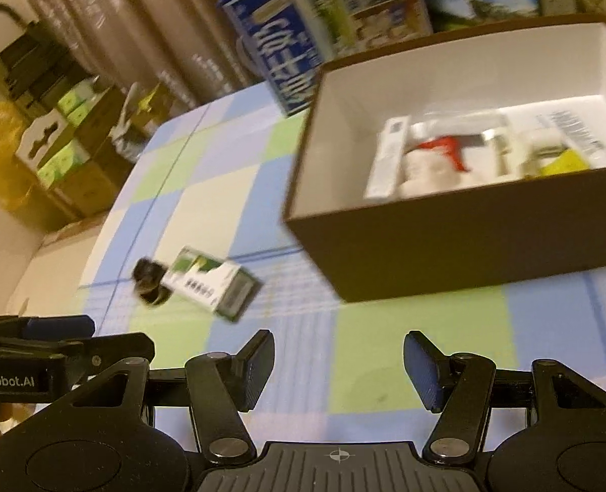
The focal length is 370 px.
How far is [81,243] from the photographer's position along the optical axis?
1280 mm

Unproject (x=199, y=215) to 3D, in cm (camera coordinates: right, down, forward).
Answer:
(-14.9, -4.4, 53.0)

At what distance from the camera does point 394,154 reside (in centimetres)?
37.2

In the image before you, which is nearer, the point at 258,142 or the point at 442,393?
the point at 442,393

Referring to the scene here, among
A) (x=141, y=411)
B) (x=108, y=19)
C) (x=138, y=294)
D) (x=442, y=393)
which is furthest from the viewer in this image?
(x=108, y=19)

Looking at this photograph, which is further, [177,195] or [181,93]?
[181,93]

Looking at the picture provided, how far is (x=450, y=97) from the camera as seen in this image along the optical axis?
1.319 ft

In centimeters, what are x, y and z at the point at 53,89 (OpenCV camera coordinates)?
(-128.6, -78.3, 149.1)

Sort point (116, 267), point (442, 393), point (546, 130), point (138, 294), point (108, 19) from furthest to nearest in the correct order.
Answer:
1. point (108, 19)
2. point (116, 267)
3. point (138, 294)
4. point (546, 130)
5. point (442, 393)

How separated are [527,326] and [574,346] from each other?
0.141ft

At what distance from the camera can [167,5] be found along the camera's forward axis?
132.5 cm

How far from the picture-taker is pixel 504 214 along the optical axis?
0.21m

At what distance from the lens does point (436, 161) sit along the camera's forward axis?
0.32 m

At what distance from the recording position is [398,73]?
1.282ft

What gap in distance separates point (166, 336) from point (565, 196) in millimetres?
418

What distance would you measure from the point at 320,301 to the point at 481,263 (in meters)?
0.15

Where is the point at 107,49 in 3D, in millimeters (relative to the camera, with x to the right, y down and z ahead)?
(-997, -967, 1511)

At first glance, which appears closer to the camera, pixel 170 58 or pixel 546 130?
pixel 546 130

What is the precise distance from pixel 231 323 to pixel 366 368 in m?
0.16

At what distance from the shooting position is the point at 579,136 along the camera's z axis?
0.31 m

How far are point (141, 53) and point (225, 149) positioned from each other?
134.6 centimetres

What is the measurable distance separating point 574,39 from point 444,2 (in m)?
0.25

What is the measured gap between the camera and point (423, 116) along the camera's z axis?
1.422ft
